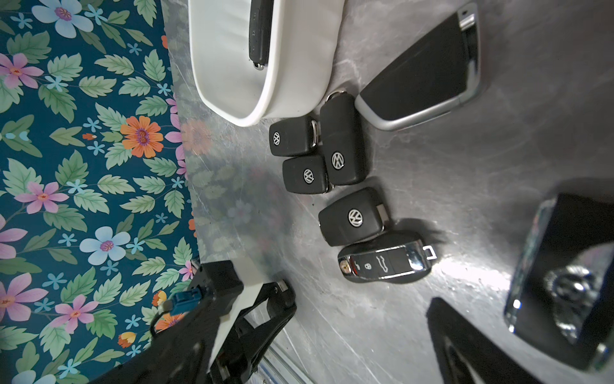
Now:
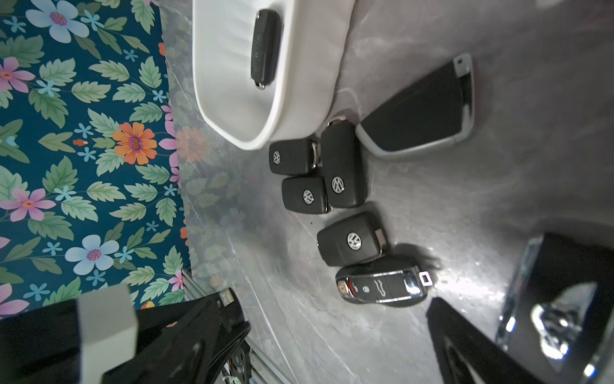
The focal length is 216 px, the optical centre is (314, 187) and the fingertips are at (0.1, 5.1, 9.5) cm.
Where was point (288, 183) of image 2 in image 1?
[289, 164]
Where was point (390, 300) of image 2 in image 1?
[393, 276]
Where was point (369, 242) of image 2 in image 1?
[371, 217]
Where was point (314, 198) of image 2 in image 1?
[315, 177]
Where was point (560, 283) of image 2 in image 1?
[576, 246]
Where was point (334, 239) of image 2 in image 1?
[335, 217]
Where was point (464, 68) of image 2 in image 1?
[469, 19]
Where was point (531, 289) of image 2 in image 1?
[543, 255]
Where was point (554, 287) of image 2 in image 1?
[568, 250]
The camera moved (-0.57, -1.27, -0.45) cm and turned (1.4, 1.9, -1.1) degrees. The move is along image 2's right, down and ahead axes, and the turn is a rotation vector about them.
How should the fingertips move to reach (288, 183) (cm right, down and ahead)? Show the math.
In image 1: (289, 164)
Lens distortion: small
Corrected for the turn = (289, 164) rotated by (-1.4, -1.9, 1.1) degrees = (282, 169)
Shift in y = 169 - 183 = -14 px
Pixels from centre = 169 - 187 = -18 px
Depth = (focal length · move down - pixels from centre · move ahead) / shift = (216 · (-1.27) - (-18) · (-0.45)) / (-14) = (-274.32 - 8.1) / (-14) = -282.42 / (-14) = 20.2 cm
Right of the camera = (x - centre x) · depth / focal length = (288 - 314) · 20.2 / 216 = -2.4 cm
Down from the camera = (y - centre y) · depth / focal length = (183 - 187) · 20.2 / 216 = -0.4 cm
From the fingertips = (right, down, depth) - fingertips = (-2.4, -0.4, 20.2) - (0.1, 5.1, 9.5) = (-2.5, -5.5, 10.7) cm
Would closing now pinch that exact spot? no
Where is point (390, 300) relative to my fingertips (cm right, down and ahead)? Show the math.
In image 1: (393, 276)
Lens distortion: small
Corrected for the turn = (393, 276) rotated by (-1.4, -1.9, 1.1) degrees = (384, 283)
Shift in y = 283 - 300 = -17 px
Pixels from centre = 283 - 187 = 96 px
Depth = (focal length · move down - pixels from centre · move ahead) / shift = (216 · (-1.27) - 96 · (-0.45)) / (-17) = (-274.32 - (-43.2)) / (-17) = -231.12 / (-17) = 13.6 cm
Right of the camera ≈ 4.8 cm
Down from the camera ≈ 6.7 cm
From the fingertips = (right, down, depth) - fingertips = (4.8, 6.7, 13.6) - (0.1, 5.1, 9.5) = (4.7, 1.6, 4.1) cm
Would closing now pinch that exact spot? no
